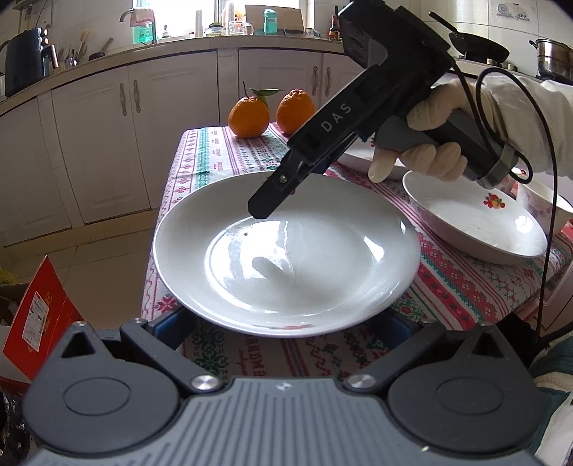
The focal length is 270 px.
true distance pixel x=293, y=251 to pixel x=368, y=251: 5.4 centimetres.
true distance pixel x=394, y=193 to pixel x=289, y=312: 22.4 centimetres.
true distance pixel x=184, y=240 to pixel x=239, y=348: 8.8 centimetres.
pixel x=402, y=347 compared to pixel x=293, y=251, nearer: Pixel x=402, y=347.
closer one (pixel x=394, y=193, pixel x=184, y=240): Pixel x=184, y=240.
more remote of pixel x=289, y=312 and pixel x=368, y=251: Pixel x=368, y=251.
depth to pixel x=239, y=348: 13.4 centimetres.
